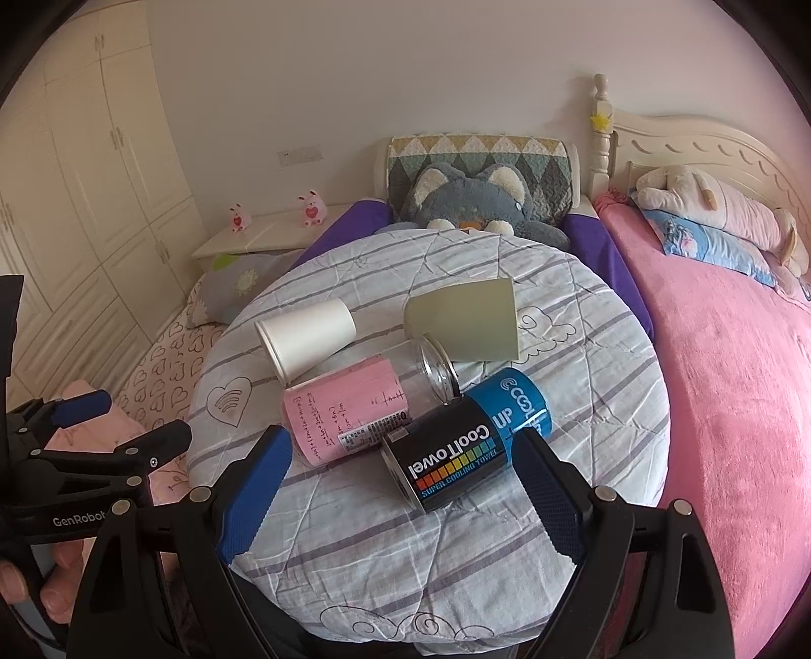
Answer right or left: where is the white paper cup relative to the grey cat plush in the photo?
left

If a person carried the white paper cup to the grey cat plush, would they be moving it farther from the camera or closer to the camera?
farther

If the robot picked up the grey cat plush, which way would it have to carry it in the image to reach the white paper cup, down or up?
down

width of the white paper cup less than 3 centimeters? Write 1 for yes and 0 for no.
0

